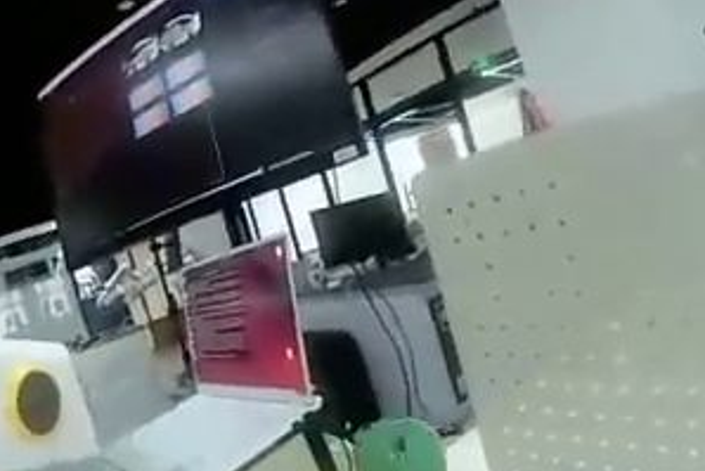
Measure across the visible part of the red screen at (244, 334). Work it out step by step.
True size ≈ 23.0 cm
Edge pixels: (230, 251), (254, 391)
Size in the image = √((254 − 230)² + (391 − 251)²) = 142 px
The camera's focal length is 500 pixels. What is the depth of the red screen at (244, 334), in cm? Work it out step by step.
Depth = focal length × true size / size in the image = 500 × 23.0 / 142 = 81.0 cm
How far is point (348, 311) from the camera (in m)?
2.70
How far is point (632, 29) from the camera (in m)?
2.29
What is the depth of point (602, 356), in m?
0.34
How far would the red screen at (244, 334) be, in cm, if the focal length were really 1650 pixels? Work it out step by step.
Depth = focal length × true size / size in the image = 1650 × 23.0 / 142 = 267.3 cm
